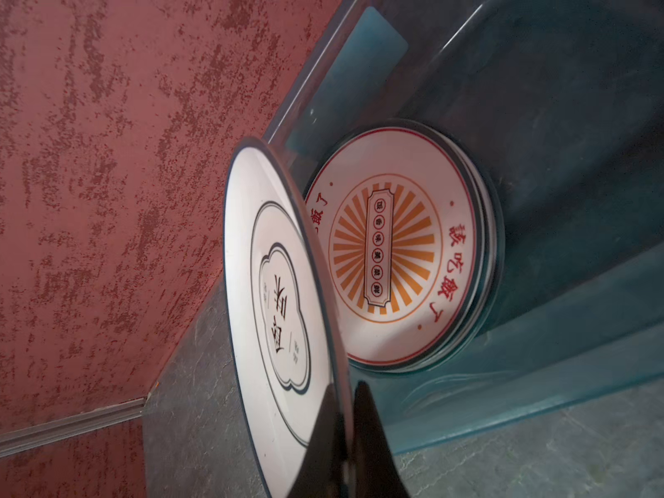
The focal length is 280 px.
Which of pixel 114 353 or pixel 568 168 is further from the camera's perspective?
pixel 114 353

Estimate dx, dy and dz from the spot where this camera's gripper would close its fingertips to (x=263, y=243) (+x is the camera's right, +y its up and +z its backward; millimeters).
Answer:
(-42, 51, -69)

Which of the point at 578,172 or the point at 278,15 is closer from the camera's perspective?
the point at 578,172

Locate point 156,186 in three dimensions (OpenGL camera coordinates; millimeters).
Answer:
(-220, 74, -357)

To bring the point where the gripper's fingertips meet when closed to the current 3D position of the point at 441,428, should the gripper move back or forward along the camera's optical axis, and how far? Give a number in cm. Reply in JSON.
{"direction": "forward", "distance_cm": 3.6}

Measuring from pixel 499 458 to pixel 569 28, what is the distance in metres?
0.266

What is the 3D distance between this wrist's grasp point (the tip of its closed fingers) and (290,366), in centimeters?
6.2

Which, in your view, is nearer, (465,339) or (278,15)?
(465,339)

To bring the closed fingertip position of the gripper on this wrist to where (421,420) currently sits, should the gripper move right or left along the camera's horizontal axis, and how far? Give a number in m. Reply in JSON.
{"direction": "right", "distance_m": 0.043}

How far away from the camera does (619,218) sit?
15.0 cm

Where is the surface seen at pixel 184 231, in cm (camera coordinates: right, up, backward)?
(-22.3, 2.5, -43.0)

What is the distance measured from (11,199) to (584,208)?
1.645ft

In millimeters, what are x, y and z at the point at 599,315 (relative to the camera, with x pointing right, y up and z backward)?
(153, -35, -155)

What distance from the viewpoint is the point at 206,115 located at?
1.045 ft

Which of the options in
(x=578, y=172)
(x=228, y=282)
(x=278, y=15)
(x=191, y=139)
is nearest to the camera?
(x=578, y=172)

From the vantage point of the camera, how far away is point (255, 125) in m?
0.352

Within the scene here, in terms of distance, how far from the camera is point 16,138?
0.863 ft

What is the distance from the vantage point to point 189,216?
1.353 feet

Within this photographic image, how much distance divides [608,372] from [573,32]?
0.192 metres

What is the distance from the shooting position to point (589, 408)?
0.156m

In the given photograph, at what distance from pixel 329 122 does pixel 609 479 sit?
294 millimetres

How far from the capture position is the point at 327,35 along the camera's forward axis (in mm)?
206

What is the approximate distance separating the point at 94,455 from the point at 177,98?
0.882 m

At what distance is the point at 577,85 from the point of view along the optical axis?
165mm

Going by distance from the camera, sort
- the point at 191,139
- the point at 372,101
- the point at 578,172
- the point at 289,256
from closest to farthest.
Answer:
1. the point at 289,256
2. the point at 578,172
3. the point at 372,101
4. the point at 191,139

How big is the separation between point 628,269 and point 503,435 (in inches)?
4.81

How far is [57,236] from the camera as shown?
350 mm
